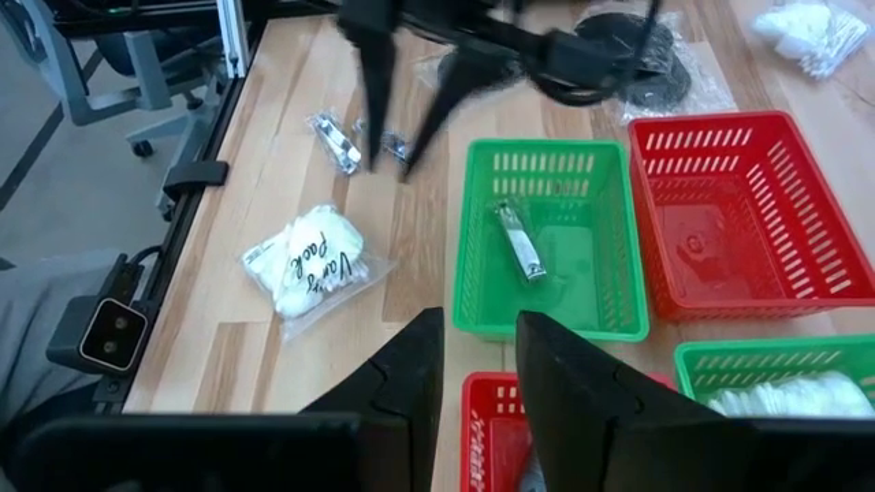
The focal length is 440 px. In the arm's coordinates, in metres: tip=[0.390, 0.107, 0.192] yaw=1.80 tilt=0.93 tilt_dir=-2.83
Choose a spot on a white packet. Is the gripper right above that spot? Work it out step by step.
White packet: pixel (311, 265)
Spot straight below the gripper: (489, 447)
Offset right in the image: about -0.127 m
Offset up in the image: about 0.126 m
Image right, in the arm's axes = (cos(yaw), sin(yaw)) = (cos(1.80), sin(1.80)) = (-0.227, 0.974)
Image up, in the arm's axes = (-sin(yaw), cos(yaw)) = (-0.974, -0.227)
Move = offset right * image right + offset up * image up = -0.127 * (-0.227, 0.974) + 0.126 * (-0.974, -0.227) = (-0.094, -0.152) m
Goal = tip + move = (0.390, 0.107) + (-0.094, -0.152) = (0.296, -0.045) m
Length of the move = sqrt((-0.094)^2 + (-0.152)^2) = 0.179 m
Lined up (within 0.02 m)? 0.179 >= 0.02, so no
